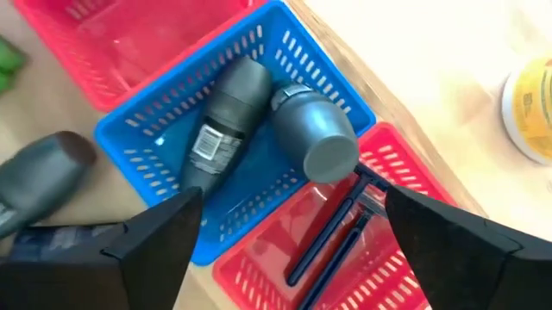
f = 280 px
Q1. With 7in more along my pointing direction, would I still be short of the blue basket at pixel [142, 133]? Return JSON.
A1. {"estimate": false}

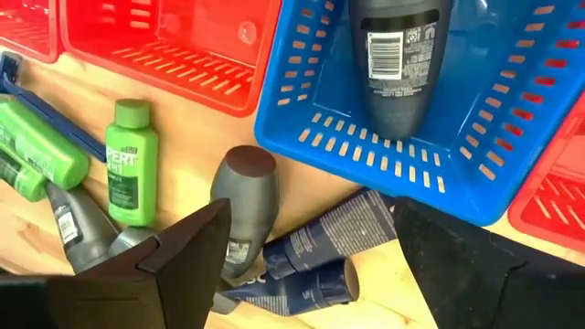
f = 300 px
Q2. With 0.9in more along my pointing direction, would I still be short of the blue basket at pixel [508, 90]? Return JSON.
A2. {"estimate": true}

